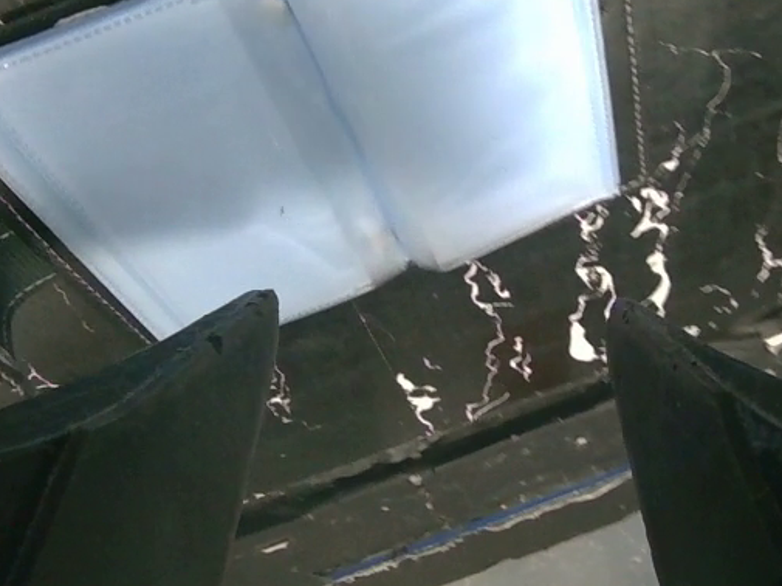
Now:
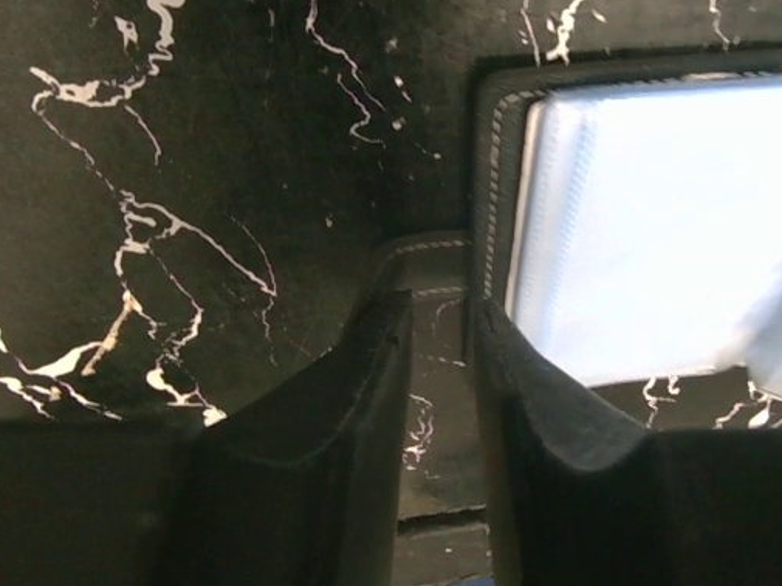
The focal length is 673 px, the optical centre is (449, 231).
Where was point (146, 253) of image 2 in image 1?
out of view
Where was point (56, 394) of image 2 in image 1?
out of view
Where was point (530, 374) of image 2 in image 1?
on the gripper
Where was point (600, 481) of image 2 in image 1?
on the gripper
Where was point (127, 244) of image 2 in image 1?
out of view
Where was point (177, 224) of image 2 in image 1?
out of view
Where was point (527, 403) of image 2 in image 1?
on the gripper
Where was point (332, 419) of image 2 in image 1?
on the gripper
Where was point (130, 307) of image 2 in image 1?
out of view
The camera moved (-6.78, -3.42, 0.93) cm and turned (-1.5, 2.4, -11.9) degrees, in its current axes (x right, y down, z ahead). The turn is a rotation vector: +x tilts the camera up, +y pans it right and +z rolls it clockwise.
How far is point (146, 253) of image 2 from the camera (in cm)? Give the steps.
Match in image 1: out of view, so can't triangulate
Estimated depth: about 14.4 cm
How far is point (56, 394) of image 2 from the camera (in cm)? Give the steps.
Match in image 1: out of view, so can't triangulate
Estimated depth: about 17.6 cm
